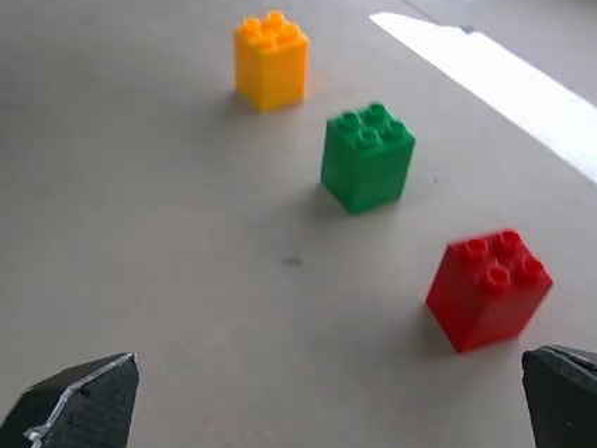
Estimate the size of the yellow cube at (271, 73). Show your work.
Real size ≈ 5.1 cm
Edge pixels: (271, 13), (271, 110)
Size in pixels = 110 − 13 = 97 px
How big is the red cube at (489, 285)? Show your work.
Real size ≈ 4.5 cm
Edge pixels: (437, 318), (534, 258)
Size in pixels = √((534 − 437)² + (318 − 258)²) = 114 px
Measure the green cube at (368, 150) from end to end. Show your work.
Real size ≈ 5.0 cm
Edge pixels: (361, 211), (374, 104)
Size in pixels = √((374 − 361)² + (211 − 104)²) = 108 px
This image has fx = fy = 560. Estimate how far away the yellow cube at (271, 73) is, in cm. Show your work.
Distance = focal length × real size ÷ size in pixels = 560 × 5.1 ÷ 97 = 29.4 cm
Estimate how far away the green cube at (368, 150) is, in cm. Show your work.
Distance = focal length × real size ÷ size in pixels = 560 × 5.0 ÷ 108 = 25.9 cm
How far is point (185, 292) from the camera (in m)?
0.240
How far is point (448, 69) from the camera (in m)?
0.350
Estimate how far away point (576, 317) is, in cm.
23.7
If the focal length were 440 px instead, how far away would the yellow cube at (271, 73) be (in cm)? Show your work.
Distance = focal length × real size ÷ size in pixels = 440 × 5.1 ÷ 97 = 23.1 cm
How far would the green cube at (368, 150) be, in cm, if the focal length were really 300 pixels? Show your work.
Distance = focal length × real size ÷ size in pixels = 300 × 5.0 ÷ 108 = 13.9 cm
